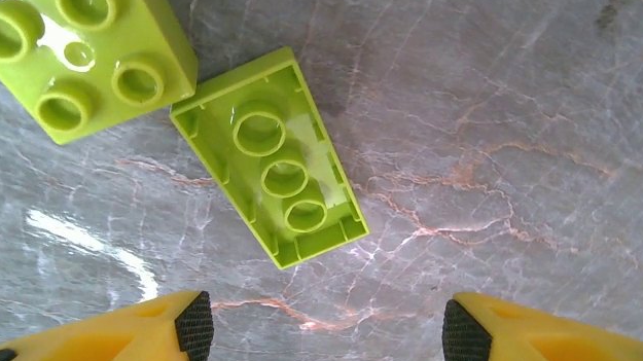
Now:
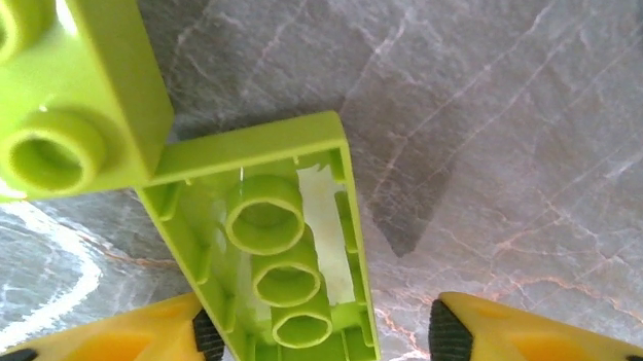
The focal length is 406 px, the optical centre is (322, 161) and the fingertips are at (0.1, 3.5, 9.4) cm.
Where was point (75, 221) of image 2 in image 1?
[147, 156]
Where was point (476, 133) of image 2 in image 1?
[411, 32]
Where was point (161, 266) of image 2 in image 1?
[211, 183]
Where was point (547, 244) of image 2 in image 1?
[497, 113]
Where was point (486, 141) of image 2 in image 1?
[420, 37]
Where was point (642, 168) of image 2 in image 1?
[550, 34]
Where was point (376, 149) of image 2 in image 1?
[341, 59]
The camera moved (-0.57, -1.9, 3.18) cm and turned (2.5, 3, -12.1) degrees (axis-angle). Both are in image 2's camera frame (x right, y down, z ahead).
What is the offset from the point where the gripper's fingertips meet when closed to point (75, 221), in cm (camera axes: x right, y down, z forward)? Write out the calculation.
In image 1: (147, 156)
Lens distortion: small
With the camera's turn undone = (147, 156) rotated by (-2.5, -3, 12.1) degrees = (125, 134)
Parallax in y = 134 - 221 = -87 px
Pixels from centre = 134 - 161 = -27 px
Depth = (focal length × move down - pixels from centre × move ahead) / parallax = (406 × (-1.9) - (-27) × 3.18) / (-87) = (-771.4 - (-85.86)) / (-87) = -685.54 / (-87) = 7.9 cm
Right of the camera = (x - centre x) × depth / focal length = (75 - 322) × 7.9 / 406 = -4.8 cm
Down from the camera = (y - centre y) × depth / focal length = (221 - 161) × 7.9 / 406 = 1.2 cm
Offset = (right, down, depth) - fingertips = (-4.8, 1.2, 7.9) - (0.1, 3.5, 9.4) = (-4.9, -2.3, -1.5) cm
Between the fingers? no
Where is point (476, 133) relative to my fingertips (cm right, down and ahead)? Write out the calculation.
In image 1: (411, 32)
Lens distortion: small
With the camera's turn undone = (411, 32) rotated by (-2.5, -3, 12.1) degrees = (411, 71)
Parallax in x = 411 - 476 = -65 px
Pixels from centre = 411 - 322 = 89 px
Depth = (focal length × move right - pixels from centre × move ahead) / parallax = (406 × (-0.57) - 89 × 3.18) / (-65) = (-231.42 - 283.02) / (-65) = -514.44 / (-65) = 7.9 cm
Right of the camera = (x - centre x) × depth / focal length = (476 - 322) × 7.9 / 406 = 3.0 cm
Down from the camera = (y - centre y) × depth / focal length = (133 - 161) × 7.9 / 406 = -0.5 cm
Offset = (right, down, depth) - fingertips = (3.0, -0.5, 7.9) - (0.1, 3.5, 9.4) = (2.9, -4.0, -1.5) cm
Between the fingers? no
